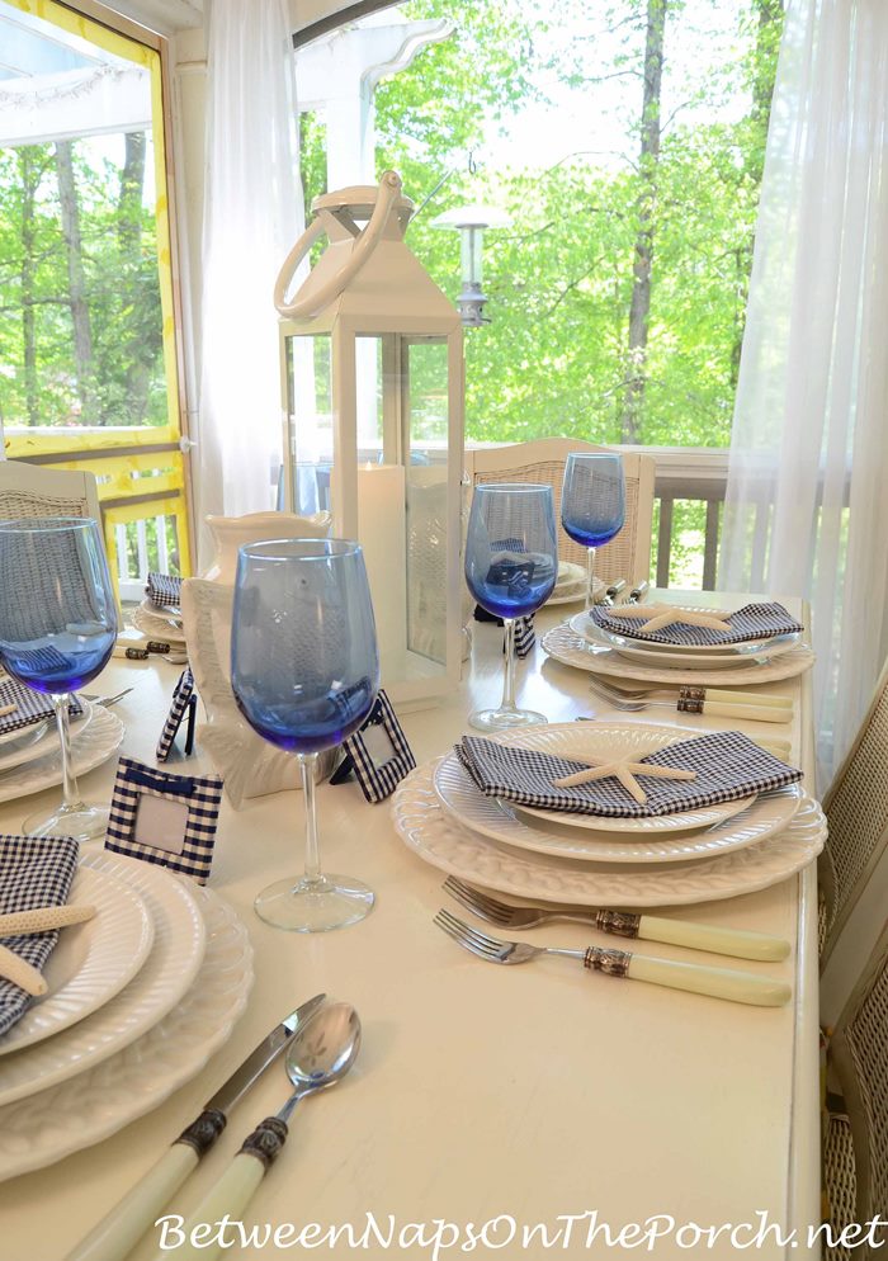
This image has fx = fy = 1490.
please estimate depth for the white lantern near <381, 423>
Give it in centimetres. Answer in a sentence.
It's roughly 138 centimetres from the lens.

Tell me the distance between the camera and the blue wine glass near <303, 692>. Give it in centimetres. Answer in a sentence.
It's 93 centimetres away.

In this picture, how far from the camera is the silver fork near <626, 966>? Give it in centimetres. Answer in a sentence.
It's about 91 centimetres away.

Estimate how far from the lens the white charger plate near <598, 877> is. Give it in centimetres. Tell me briefly.
Depth: 100 centimetres.

Estimate how far from the lens the folded checked napkin near <607, 794> is. Give it in centimetres. Tell me briefly.
Maybe 108 centimetres.

Guess how far the point at <443, 874> is from the lens. Give it in centimetres. Tell me briefly.
Around 104 centimetres.

Q: distance between the folded checked napkin near <607, 794> and the point at <662, 1082>? Give it in centimetres. Tell me briefly.
Roughly 29 centimetres.

